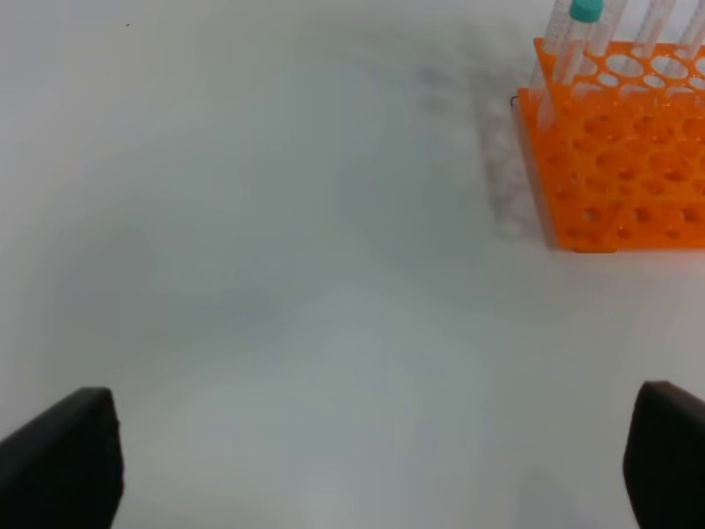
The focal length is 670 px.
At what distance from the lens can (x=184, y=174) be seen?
0.504 m

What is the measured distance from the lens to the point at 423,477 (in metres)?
0.373

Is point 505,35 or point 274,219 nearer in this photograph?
point 274,219

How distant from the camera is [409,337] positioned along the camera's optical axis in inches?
16.93

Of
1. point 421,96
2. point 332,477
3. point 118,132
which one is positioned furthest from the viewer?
point 421,96

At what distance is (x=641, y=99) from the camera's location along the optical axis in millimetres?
521

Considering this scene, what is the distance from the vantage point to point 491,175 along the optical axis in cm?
53.3

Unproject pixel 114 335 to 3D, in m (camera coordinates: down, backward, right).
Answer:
(0.041, -0.412, -0.150)

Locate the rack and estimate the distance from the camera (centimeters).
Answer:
(624,165), 47.3 centimeters

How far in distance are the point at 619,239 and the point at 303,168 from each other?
0.241 meters

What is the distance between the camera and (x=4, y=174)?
489 millimetres

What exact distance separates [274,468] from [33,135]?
0.330m

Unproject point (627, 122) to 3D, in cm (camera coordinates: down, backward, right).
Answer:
(-10.8, -50.0, 19.9)

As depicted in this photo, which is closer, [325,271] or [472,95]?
[325,271]

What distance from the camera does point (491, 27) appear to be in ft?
2.191

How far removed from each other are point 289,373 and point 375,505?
9.3 cm

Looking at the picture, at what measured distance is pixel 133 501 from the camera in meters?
0.351

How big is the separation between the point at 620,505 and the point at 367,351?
167mm
